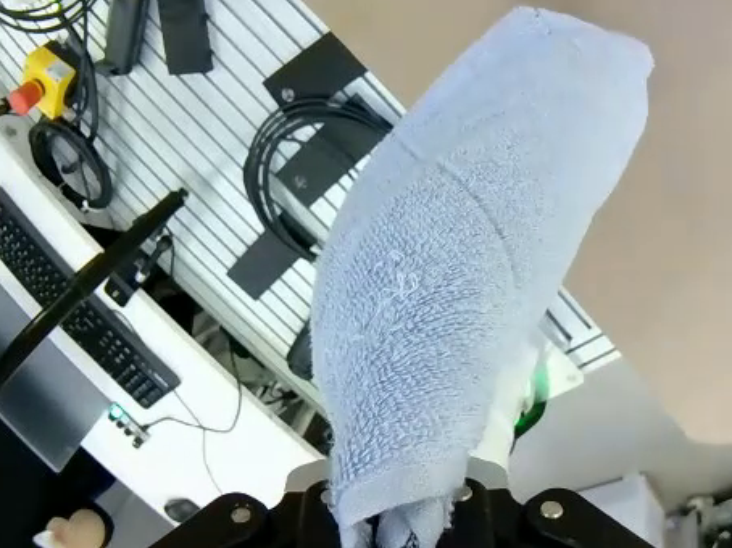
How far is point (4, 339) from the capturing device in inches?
35.57

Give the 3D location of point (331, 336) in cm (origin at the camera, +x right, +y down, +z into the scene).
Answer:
(-0.8, 1.4, 12.7)

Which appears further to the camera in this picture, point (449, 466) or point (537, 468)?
point (537, 468)

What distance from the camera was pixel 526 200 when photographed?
14.7cm

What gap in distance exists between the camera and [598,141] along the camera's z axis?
0.612 feet

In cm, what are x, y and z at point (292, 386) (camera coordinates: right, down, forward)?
(-11.7, 17.8, 91.7)

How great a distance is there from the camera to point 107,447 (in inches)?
44.35

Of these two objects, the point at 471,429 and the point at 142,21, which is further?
the point at 142,21

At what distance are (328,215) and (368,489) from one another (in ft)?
2.09

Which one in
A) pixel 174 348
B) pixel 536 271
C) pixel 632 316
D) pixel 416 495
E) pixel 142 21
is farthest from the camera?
pixel 174 348

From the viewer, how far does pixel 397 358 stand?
0.364 ft

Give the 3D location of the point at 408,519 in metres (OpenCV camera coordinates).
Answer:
(0.007, 0.041, 0.092)

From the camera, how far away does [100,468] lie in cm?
128.9

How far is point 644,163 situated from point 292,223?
0.45 m

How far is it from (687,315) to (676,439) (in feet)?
5.15

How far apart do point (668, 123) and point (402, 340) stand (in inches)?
15.32

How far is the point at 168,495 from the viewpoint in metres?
1.15

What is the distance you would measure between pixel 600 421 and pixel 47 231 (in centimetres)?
171.0

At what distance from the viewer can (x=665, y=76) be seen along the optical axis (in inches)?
15.09

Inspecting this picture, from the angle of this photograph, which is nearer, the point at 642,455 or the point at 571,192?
the point at 571,192

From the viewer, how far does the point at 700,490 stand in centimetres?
184.7

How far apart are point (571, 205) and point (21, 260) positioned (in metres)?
0.95

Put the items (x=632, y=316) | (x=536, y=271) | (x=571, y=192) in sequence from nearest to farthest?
(x=536, y=271) → (x=571, y=192) → (x=632, y=316)
